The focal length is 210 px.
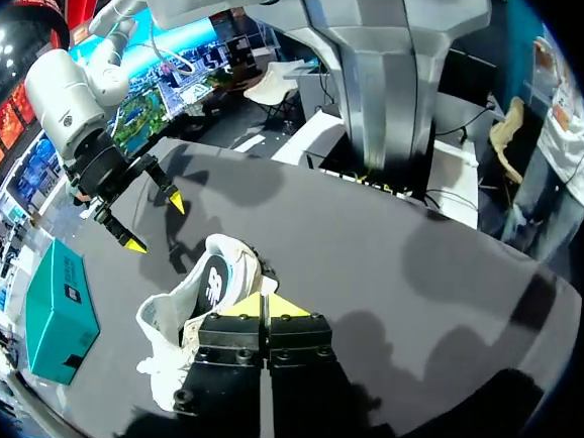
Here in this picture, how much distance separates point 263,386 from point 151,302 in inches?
7.28

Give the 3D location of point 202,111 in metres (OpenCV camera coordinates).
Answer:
(-1.433, -1.769, 2.964)

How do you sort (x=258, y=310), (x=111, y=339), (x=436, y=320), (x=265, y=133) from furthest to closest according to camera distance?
(x=265, y=133) > (x=111, y=339) > (x=436, y=320) > (x=258, y=310)

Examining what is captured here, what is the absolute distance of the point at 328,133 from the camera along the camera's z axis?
891 millimetres

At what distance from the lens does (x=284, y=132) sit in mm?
1955

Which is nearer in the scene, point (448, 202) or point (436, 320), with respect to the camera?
point (436, 320)

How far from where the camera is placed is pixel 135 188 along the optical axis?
2.040ft

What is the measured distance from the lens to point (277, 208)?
40.9cm

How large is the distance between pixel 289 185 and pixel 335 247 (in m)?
0.174

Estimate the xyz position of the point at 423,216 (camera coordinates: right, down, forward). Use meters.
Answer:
(0.232, -0.004, 0.324)

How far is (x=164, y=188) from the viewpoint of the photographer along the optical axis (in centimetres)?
27.8

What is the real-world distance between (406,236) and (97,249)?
33.10 inches

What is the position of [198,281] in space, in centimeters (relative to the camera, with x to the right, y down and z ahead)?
(-12.8, 8.7, 26.7)

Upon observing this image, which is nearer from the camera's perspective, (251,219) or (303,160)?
(251,219)

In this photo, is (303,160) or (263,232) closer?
(263,232)

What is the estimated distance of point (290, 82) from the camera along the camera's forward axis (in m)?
1.630

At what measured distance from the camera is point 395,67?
1.289 feet

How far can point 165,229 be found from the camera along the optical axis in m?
0.449

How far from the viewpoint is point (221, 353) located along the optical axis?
7.0 centimetres

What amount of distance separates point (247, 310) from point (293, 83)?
1.962 m

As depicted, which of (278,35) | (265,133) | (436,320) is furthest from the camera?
(265,133)

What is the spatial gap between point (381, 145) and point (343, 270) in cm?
47.3

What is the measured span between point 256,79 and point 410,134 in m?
3.653
